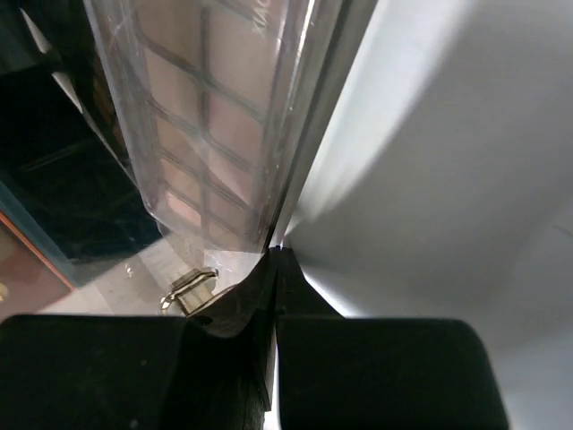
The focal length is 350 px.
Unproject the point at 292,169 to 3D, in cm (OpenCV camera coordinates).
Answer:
(-0.1, -1.4, 11.3)

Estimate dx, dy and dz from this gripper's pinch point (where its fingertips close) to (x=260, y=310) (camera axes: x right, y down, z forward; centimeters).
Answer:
(-0.2, 0.4, -6.7)

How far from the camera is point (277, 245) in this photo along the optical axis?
15.3 centimetres

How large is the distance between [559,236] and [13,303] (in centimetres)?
26.8

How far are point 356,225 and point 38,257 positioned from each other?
7.86 inches

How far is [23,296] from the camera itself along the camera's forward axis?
21.4 cm

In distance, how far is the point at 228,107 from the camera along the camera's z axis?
115mm

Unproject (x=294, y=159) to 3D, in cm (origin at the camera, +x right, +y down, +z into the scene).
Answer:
(0.0, -1.6, 11.0)

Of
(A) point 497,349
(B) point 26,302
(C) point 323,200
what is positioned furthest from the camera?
(B) point 26,302

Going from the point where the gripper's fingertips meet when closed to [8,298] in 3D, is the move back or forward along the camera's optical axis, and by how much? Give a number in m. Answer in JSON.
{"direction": "forward", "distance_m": 0.055}

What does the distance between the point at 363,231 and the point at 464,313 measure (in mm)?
34

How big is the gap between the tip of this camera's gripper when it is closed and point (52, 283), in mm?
176

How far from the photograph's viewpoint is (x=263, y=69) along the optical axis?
97 millimetres

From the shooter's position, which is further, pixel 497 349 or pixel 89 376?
pixel 497 349

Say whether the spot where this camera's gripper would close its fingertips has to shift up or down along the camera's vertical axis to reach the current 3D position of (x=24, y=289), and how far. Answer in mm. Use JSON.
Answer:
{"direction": "down", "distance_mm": 28}

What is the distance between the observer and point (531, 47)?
52 mm

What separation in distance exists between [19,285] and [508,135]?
0.25 m

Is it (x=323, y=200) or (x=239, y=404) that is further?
(x=323, y=200)

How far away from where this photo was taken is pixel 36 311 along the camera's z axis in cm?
23.7

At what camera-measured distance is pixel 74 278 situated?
0.25 metres

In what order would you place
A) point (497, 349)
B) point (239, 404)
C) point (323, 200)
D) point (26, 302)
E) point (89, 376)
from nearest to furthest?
1. point (89, 376)
2. point (239, 404)
3. point (497, 349)
4. point (323, 200)
5. point (26, 302)

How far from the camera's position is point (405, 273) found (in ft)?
0.32

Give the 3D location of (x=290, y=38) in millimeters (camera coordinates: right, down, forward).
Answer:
(-1, -42, 85)

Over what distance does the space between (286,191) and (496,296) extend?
0.07m

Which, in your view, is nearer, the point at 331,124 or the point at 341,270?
the point at 331,124

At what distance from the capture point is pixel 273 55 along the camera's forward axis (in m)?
0.09
